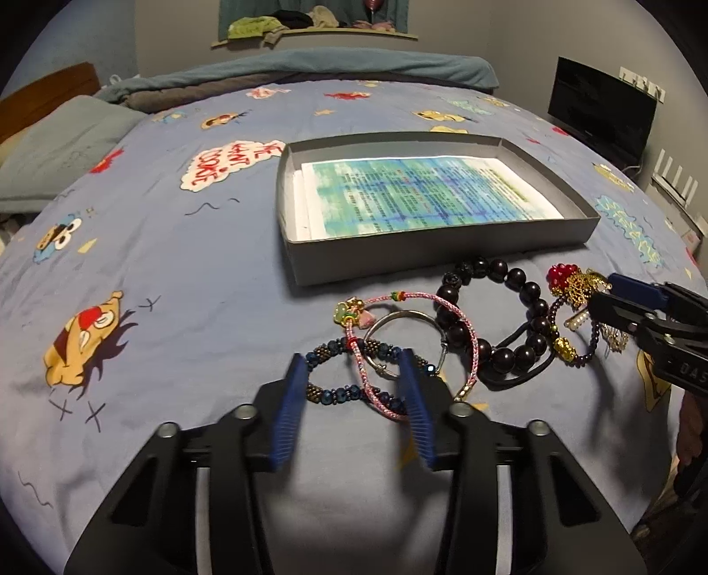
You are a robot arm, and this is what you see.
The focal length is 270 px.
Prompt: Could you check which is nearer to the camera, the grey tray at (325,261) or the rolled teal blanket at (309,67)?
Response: grey tray

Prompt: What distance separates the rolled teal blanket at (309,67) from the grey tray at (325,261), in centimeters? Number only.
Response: 109

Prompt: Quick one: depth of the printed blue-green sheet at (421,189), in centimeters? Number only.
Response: 25

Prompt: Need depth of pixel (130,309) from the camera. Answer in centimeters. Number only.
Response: 16

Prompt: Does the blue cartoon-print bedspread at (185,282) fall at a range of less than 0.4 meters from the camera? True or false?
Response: true

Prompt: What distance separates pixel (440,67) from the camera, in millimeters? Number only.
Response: 832

